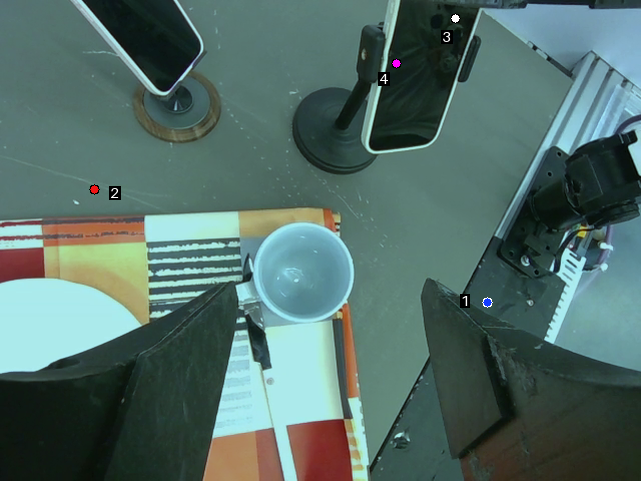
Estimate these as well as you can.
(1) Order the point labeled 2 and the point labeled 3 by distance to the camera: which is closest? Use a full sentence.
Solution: Between the point labeled 3 and the point labeled 2, the nearer to the camera turns out to be the point labeled 3.
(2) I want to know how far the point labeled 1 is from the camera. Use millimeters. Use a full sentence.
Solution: The point labeled 1 is at a depth of 472 millimetres.
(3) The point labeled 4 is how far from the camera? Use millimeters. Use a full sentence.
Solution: The point labeled 4 is at a depth of 290 millimetres.
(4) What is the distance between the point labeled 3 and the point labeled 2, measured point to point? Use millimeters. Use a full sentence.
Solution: The vector from the point labeled 3 to the point labeled 2 has a length of 370 millimetres.
